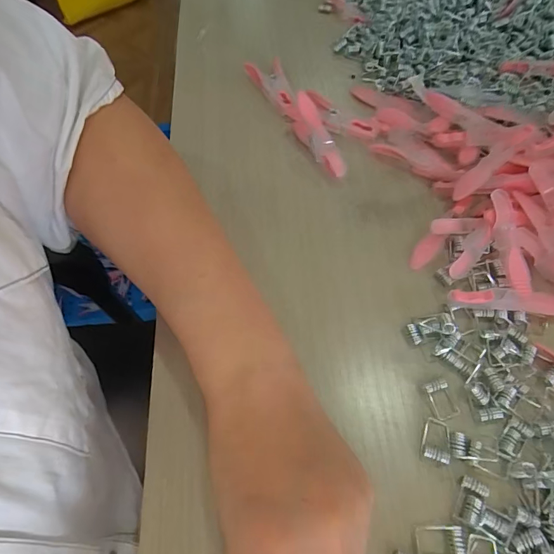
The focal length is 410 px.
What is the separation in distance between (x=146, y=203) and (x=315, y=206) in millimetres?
135

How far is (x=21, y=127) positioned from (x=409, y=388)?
25.8cm

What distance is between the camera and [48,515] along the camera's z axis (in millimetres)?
184

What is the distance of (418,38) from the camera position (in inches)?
15.68

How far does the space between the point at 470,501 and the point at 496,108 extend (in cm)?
29.9

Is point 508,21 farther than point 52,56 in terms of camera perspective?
Yes

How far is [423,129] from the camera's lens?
0.337 m

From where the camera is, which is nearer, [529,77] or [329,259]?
[329,259]

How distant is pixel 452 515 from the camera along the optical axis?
0.210 meters

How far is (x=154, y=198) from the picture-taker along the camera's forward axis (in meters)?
0.240

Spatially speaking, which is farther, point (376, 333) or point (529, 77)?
point (529, 77)

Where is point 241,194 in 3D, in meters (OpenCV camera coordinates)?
(-0.029, -0.066, 0.328)

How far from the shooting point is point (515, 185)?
29.4cm

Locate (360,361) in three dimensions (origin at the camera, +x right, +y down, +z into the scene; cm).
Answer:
(5.2, 5.3, 25.5)

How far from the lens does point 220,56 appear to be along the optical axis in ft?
1.482

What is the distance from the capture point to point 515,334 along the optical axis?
0.254 metres

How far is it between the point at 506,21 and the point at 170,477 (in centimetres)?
49.2

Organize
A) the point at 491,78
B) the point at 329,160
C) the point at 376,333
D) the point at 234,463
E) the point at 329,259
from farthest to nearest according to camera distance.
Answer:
1. the point at 491,78
2. the point at 329,160
3. the point at 329,259
4. the point at 376,333
5. the point at 234,463

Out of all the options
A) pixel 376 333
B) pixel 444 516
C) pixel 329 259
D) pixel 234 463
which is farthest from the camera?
pixel 329 259

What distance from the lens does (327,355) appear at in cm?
25.9

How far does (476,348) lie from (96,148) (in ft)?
0.848

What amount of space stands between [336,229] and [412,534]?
7.72 inches

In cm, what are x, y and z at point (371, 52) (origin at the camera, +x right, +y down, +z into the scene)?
(9.0, -21.4, 39.1)
